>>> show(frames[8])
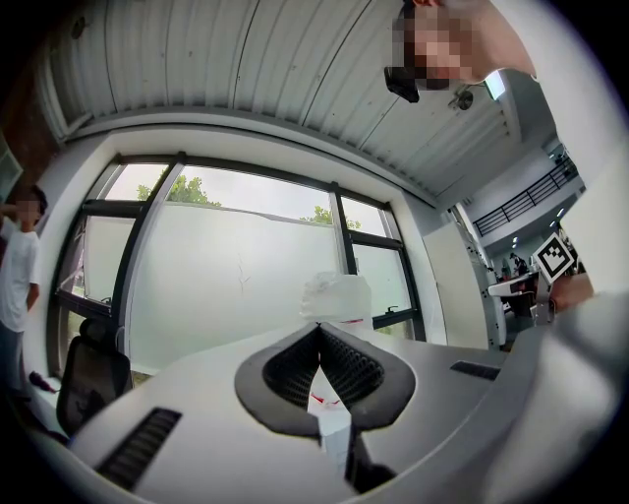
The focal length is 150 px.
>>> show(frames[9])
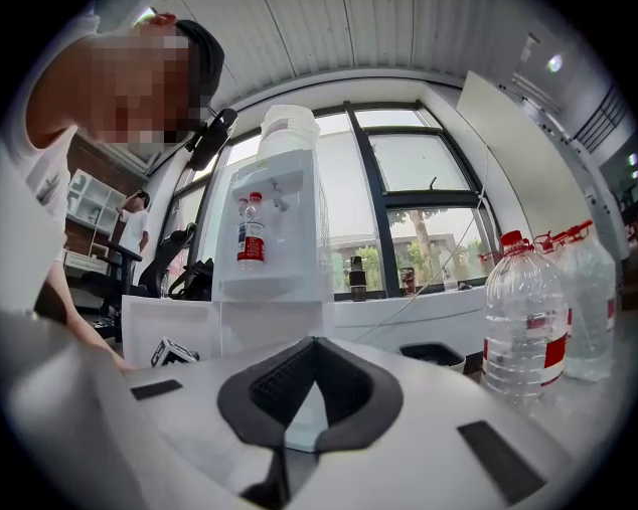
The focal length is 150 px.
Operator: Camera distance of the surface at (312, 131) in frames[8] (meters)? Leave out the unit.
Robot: 1.26
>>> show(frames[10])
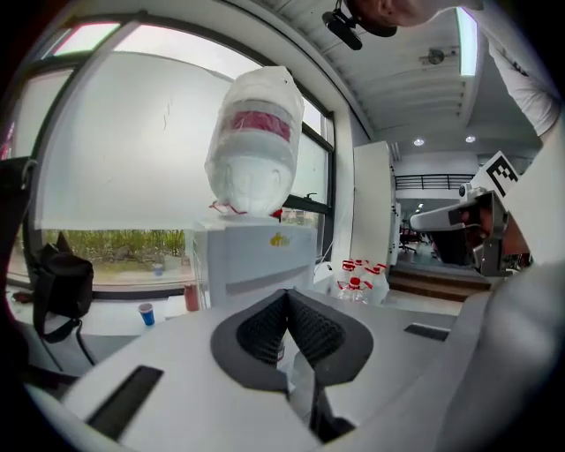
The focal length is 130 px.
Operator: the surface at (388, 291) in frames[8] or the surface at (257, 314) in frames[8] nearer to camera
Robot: surface at (257, 314) in frames[8]
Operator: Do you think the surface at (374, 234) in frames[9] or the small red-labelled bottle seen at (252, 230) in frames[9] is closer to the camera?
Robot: small red-labelled bottle seen at (252, 230) in frames[9]
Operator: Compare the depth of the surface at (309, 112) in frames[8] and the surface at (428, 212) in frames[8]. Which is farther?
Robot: surface at (428, 212) in frames[8]
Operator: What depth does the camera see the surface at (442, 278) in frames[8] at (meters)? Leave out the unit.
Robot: 1.24
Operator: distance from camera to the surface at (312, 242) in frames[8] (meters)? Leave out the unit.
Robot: 1.26
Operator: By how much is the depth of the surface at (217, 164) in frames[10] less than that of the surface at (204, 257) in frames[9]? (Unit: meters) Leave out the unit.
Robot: 0.97
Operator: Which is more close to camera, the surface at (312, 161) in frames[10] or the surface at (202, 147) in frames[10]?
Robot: surface at (202, 147) in frames[10]
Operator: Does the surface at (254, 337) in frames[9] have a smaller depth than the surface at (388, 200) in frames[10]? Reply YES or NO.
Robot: YES
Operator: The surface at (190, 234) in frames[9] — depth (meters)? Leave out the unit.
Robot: 1.00
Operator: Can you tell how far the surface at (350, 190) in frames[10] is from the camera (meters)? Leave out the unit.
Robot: 1.46
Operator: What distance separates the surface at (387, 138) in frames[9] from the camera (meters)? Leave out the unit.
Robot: 1.13
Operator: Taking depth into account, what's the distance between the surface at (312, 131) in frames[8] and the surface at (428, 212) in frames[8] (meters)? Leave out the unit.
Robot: 2.09
